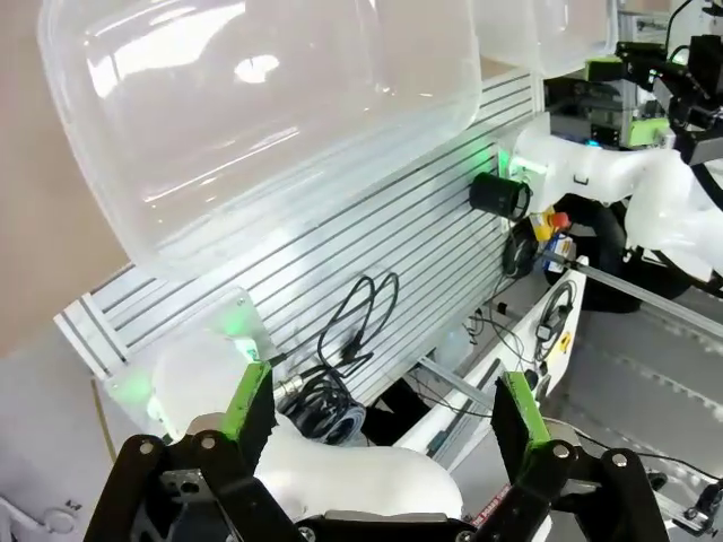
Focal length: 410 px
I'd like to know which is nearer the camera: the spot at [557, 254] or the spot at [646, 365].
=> the spot at [557, 254]
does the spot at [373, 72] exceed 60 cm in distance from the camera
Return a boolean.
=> false
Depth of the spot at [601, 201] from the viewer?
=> 76.2 cm
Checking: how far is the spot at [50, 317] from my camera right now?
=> 27.2 cm
